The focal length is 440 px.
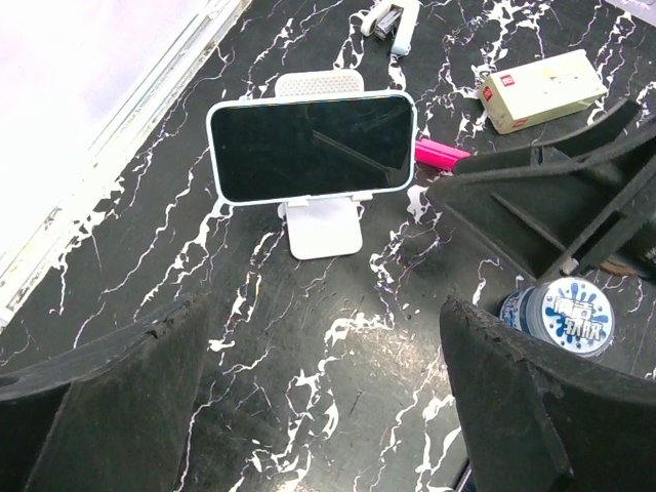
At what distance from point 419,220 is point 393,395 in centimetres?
16.3

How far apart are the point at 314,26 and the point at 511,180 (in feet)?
1.101

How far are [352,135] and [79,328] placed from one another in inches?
11.01

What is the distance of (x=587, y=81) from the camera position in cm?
44.5

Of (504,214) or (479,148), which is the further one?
(479,148)

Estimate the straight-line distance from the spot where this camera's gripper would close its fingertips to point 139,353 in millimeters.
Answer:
67

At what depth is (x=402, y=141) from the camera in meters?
0.334

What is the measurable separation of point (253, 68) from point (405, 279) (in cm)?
26.3

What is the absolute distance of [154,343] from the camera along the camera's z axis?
0.102 meters

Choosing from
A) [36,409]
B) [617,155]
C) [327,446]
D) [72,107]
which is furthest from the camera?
[72,107]

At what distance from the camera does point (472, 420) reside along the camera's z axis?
11.5cm

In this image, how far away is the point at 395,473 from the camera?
1.205 feet

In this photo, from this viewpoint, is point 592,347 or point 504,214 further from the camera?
point 592,347

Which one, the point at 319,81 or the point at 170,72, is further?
the point at 170,72

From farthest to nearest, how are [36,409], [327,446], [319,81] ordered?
[327,446], [319,81], [36,409]

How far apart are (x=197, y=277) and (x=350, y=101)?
0.202 meters

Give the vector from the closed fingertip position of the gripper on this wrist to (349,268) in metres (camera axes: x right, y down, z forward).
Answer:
(0.021, 0.001, 0.260)

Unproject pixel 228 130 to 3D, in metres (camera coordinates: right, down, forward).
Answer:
(-0.070, -0.081, 0.313)

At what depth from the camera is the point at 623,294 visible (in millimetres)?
427

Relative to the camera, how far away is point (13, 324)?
373 millimetres

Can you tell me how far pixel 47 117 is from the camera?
0.380m

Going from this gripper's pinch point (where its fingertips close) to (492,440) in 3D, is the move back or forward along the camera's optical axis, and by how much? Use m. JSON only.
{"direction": "back", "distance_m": 0.048}

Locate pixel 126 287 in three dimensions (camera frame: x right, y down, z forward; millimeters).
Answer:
(-177, 36, 388)

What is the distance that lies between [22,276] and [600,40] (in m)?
0.650

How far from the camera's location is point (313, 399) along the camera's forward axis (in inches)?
14.86

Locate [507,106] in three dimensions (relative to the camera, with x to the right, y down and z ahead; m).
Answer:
(0.175, -0.136, 0.430)

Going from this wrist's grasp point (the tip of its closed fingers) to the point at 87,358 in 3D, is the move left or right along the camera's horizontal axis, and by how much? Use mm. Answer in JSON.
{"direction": "left", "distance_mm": 47}
